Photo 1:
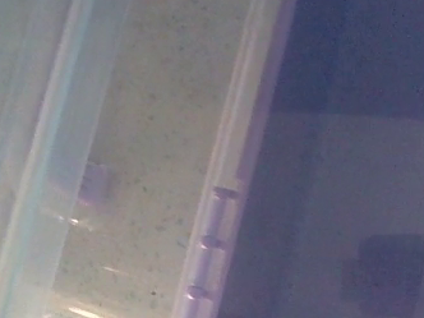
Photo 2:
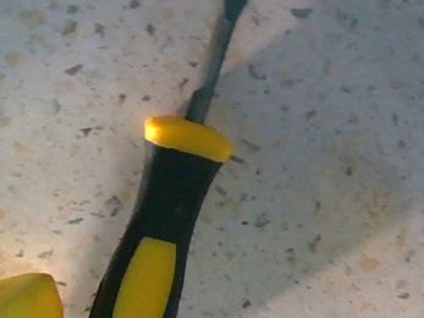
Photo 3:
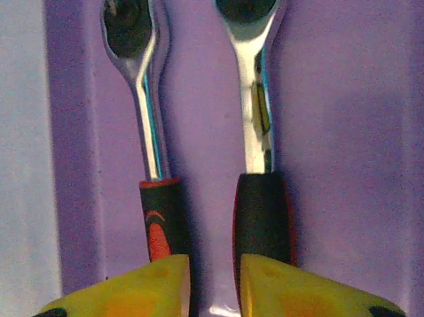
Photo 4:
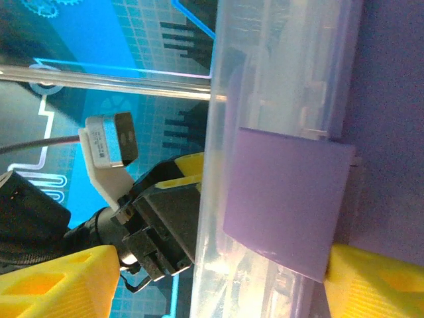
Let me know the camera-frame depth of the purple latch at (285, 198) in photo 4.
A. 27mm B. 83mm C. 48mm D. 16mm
B

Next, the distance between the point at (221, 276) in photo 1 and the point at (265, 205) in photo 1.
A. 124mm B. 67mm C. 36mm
C

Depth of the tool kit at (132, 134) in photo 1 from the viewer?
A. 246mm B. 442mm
A

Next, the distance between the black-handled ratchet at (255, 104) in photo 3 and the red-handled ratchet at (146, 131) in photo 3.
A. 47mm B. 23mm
A

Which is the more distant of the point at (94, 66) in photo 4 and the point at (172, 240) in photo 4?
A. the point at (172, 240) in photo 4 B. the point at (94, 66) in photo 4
B

